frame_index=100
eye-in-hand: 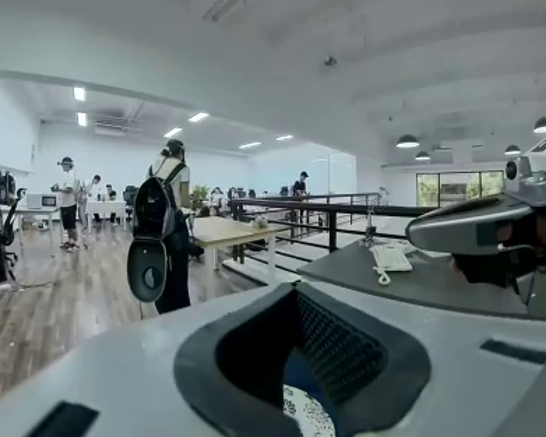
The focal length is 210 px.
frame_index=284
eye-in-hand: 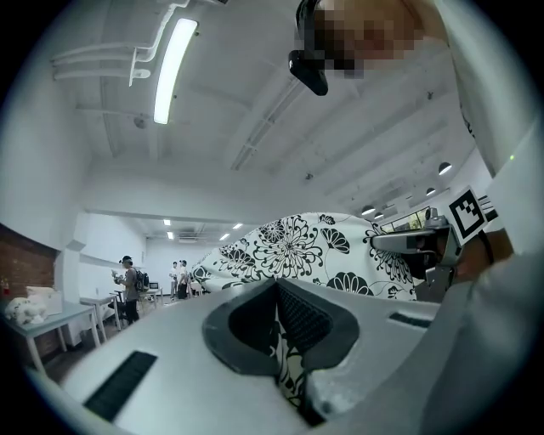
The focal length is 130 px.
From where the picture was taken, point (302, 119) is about 3.0 m away.
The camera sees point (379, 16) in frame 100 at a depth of 1.9 m.
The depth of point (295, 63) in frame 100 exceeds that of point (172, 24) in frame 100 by 1.5 m.
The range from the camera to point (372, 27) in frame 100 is 2.2 m.
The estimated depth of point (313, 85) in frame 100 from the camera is 3.8 m.
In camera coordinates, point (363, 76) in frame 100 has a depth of 3.5 m.
